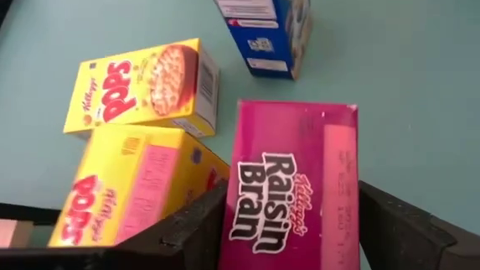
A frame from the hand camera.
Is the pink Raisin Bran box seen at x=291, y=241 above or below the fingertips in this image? below
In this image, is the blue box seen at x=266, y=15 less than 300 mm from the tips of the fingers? yes
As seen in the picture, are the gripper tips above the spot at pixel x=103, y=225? yes
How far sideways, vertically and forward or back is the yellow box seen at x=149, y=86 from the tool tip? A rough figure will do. 106 mm left, 25 mm up and 123 mm forward
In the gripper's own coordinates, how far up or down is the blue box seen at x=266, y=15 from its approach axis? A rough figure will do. 74 mm up
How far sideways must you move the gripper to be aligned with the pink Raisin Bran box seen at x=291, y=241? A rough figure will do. 3 mm left
